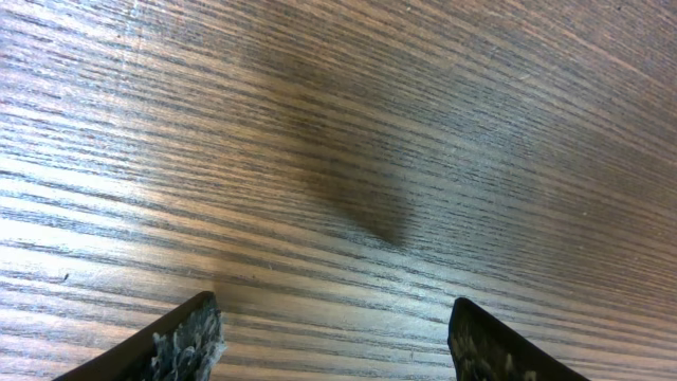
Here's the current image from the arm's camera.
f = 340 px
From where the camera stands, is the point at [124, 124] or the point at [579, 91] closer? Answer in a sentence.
The point at [124, 124] is closer.
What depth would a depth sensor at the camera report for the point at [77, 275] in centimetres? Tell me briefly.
Roughly 8.8 cm.
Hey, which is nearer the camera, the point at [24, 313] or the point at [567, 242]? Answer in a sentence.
The point at [24, 313] sits closer.
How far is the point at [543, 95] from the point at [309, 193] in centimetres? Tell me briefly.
7.1 cm
